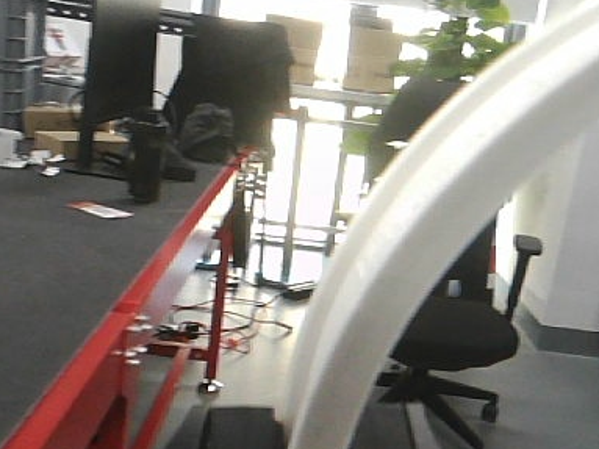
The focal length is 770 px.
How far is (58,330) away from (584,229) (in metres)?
2.537

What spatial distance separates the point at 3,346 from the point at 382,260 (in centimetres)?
91.8

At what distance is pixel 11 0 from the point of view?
2.230 m

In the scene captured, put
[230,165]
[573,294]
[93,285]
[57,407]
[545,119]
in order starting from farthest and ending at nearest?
[573,294] > [230,165] > [93,285] > [57,407] > [545,119]

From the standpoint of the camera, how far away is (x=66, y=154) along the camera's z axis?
2.087 metres

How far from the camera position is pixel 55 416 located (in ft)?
2.570

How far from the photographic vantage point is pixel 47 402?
80.9 cm

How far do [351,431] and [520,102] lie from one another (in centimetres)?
4.2

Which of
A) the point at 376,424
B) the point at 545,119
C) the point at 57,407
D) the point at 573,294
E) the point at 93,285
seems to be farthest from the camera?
the point at 573,294

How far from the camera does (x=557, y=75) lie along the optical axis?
0.084 meters

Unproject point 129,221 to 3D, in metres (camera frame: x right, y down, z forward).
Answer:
(-0.343, -0.006, 1.554)

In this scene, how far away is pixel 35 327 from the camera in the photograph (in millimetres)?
982

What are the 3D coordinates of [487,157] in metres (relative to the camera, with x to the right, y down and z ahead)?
(0.021, -0.007, 0.085)

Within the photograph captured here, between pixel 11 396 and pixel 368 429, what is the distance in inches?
30.74

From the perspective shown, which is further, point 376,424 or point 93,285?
point 93,285

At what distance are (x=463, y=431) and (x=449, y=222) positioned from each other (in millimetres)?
2321

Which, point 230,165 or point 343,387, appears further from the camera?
point 230,165

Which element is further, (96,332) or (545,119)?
(96,332)

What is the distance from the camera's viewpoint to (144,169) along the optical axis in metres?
1.680

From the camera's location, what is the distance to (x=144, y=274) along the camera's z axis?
4.092ft

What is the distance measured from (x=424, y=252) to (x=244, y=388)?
2.546m

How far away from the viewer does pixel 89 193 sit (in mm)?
1744

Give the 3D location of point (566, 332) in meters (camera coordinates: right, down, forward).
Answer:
(1.097, 0.444, 3.189)
